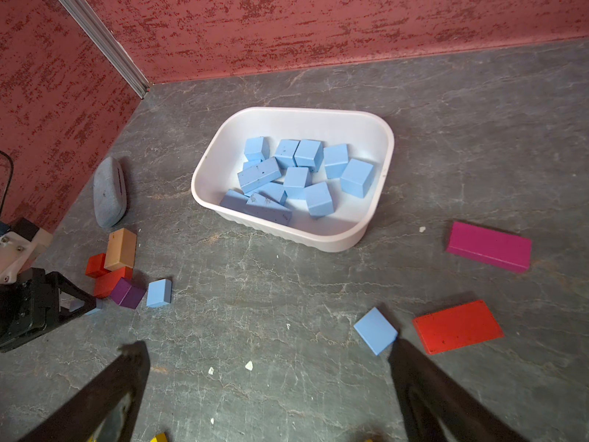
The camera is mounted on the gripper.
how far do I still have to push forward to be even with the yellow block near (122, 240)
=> Something like 27.4cm.
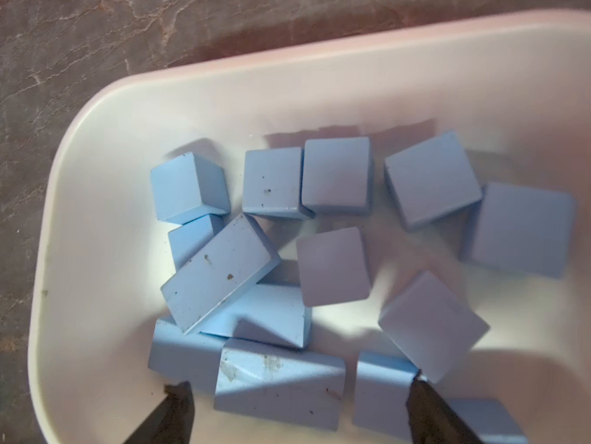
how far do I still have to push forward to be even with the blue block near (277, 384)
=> Something like 3.4cm.
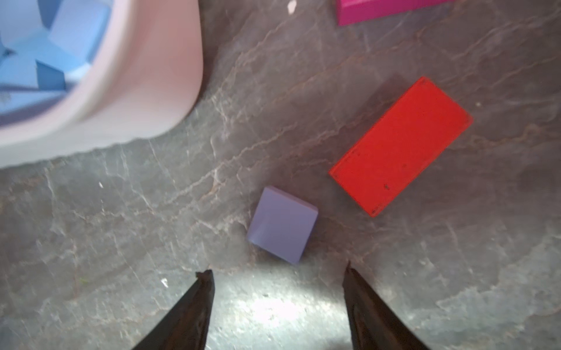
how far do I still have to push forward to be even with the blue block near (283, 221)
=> Something like 1.8cm.
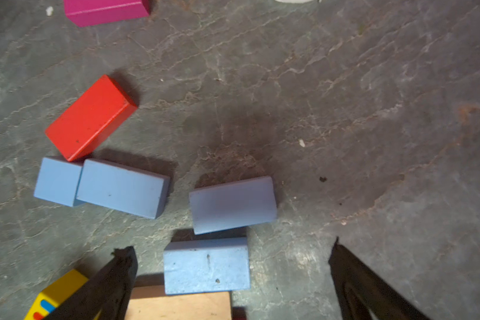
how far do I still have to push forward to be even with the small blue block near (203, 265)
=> Something like 2.7cm.
